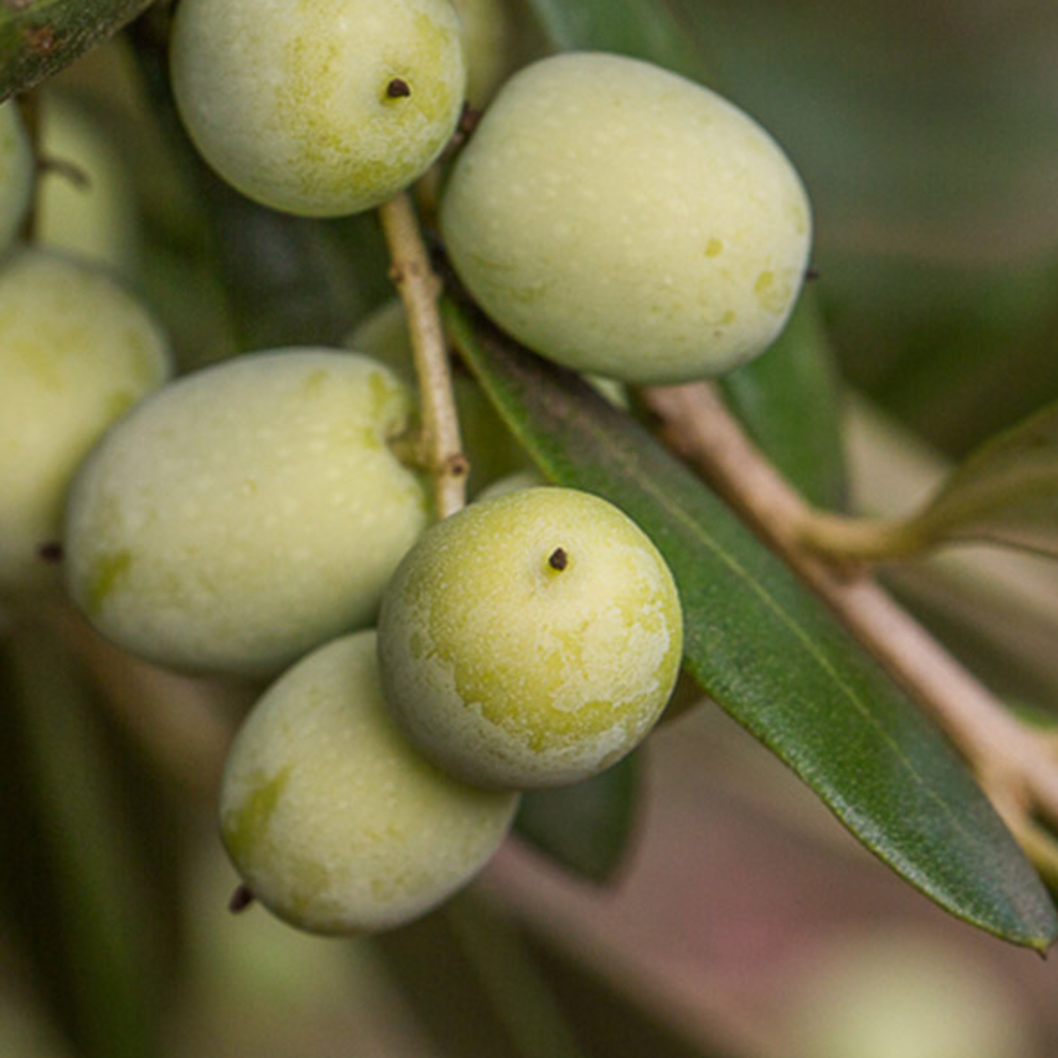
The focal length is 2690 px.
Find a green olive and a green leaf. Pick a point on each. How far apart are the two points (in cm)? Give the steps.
Green olive: at (315, 61), depth ≈ 14.4 cm
Green leaf: at (775, 649), depth ≈ 15.6 cm
Difference in the image plane ≈ 4.1 cm
Depth difference = 15.6 − 14.4 = 1.2 cm
Total distance = √(difference in the image plane² + depth difference²) = √(4.1² + 1.2²) = 4.3 cm
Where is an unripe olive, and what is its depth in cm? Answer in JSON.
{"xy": [248, 511], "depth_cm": 15.2}
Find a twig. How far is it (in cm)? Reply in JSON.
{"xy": [428, 352], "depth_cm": 15.2}
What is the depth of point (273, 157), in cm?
14.7
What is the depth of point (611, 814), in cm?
18.8
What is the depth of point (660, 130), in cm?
15.3
